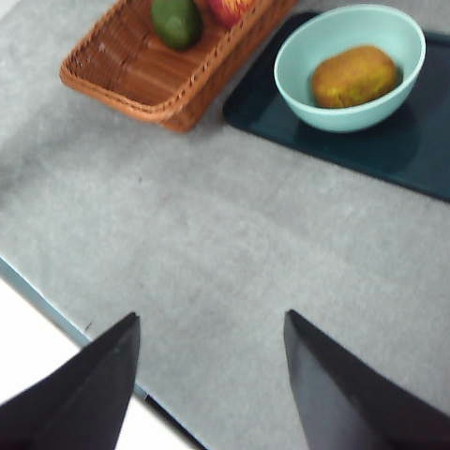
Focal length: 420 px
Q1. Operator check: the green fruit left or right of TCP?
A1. Left

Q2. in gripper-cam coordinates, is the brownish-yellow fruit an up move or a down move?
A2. Up

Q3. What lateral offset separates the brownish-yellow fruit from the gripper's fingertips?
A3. Right by 4.7 inches

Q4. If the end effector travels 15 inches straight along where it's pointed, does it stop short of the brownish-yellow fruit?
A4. No

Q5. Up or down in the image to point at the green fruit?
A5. Up

